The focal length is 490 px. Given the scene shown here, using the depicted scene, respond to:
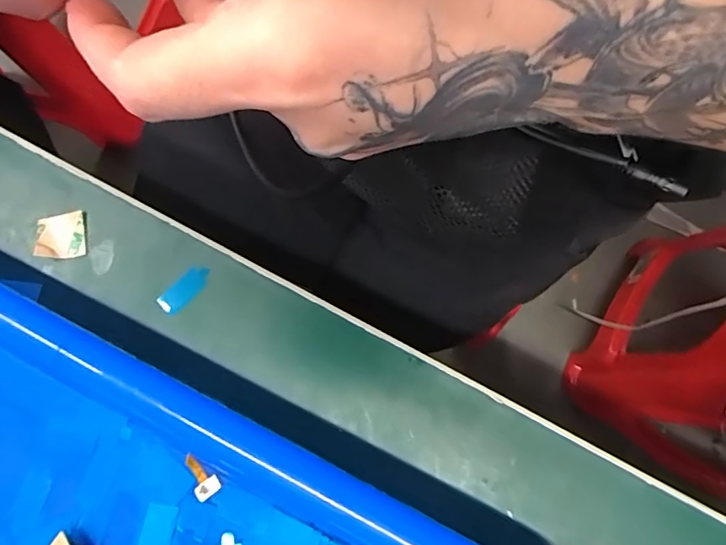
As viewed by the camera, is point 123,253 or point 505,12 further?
point 123,253

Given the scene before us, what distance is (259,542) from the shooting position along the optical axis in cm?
13.6

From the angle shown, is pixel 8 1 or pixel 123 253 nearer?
pixel 8 1

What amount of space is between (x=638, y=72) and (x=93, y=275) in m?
0.170

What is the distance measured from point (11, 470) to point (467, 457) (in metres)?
0.131

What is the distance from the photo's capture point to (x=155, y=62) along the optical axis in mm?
113

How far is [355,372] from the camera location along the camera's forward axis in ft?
0.501

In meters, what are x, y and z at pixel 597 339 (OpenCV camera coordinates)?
(0.371, 0.104, 0.764)

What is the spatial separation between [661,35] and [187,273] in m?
0.148

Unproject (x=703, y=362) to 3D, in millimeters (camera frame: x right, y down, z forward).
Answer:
(393, 103, 553)

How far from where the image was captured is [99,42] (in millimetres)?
126

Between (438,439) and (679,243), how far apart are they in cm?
74.9

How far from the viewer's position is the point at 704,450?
830 mm

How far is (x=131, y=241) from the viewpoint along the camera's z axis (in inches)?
6.50

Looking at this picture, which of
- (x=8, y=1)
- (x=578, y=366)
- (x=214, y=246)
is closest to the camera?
(x=8, y=1)

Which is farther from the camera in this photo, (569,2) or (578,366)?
(578,366)

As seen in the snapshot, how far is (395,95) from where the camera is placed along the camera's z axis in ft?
0.365

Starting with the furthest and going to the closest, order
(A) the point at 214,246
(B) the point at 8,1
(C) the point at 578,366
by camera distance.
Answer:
(C) the point at 578,366, (A) the point at 214,246, (B) the point at 8,1

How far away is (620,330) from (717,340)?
165 mm

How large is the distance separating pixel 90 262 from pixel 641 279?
775 mm

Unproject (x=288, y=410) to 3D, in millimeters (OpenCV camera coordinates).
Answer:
(-22, 41, 152)

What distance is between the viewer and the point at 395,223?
31.7 cm

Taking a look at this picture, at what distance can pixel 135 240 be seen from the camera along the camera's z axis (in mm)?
165
